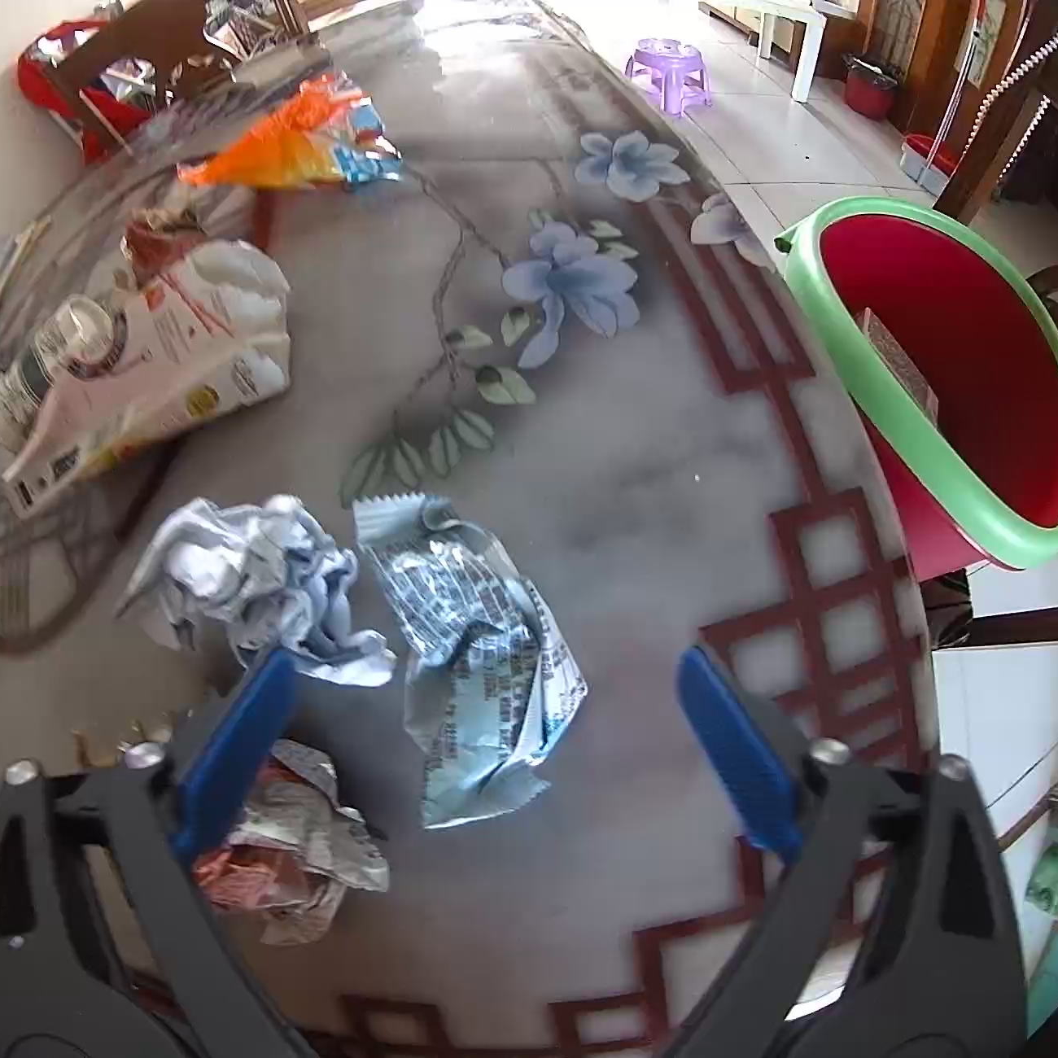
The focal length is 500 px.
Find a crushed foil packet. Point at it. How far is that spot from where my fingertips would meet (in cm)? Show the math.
Where the fingertips would meet: pixel (489, 649), depth ≈ 12.9 cm
Crushed foil packet: pixel (496, 688), depth ≈ 12.0 cm
Ahead = object depth - fingertip depth = 12.0 - 12.9 = -0.9 cm
Right of the fingertips ≈ 0.2 cm
Down from the fingertips ≈ 0.8 cm
Straight-line distance = √(ahead² + right² + down²) = √((-0.9)² + 0.2² + 0.8²) = 1.2 cm
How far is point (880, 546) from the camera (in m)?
0.132
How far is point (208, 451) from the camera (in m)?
0.197
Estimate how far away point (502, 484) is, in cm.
16.6
